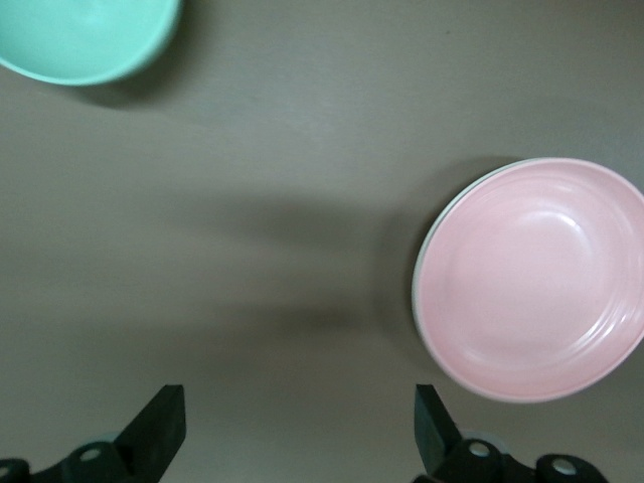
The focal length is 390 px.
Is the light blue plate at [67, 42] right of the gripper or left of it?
Pretty sure it's left.

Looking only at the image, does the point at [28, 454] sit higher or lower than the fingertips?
In the image, the point at [28, 454] appears lower than the fingertips.

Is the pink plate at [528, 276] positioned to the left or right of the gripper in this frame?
That's right.

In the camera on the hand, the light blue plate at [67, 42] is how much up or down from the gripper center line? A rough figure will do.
Looks like 19 cm up.

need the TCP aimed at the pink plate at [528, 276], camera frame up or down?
Looks like up.

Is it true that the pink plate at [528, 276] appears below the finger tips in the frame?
No.

